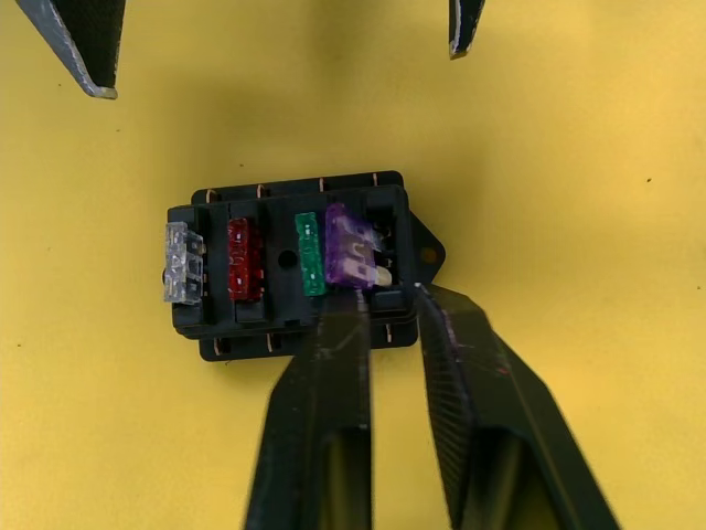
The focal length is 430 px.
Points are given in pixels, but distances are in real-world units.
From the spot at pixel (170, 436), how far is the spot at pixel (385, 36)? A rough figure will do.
Roughly 14 cm.
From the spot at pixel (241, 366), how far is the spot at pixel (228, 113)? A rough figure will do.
Roughly 8 cm.
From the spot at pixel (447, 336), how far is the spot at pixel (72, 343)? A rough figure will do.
Roughly 12 cm.
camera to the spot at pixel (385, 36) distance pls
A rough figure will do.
Roughly 14 cm from the viewpoint.
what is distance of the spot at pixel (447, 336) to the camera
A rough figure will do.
It's 7 cm away.
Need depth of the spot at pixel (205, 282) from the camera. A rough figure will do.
That's 11 cm.
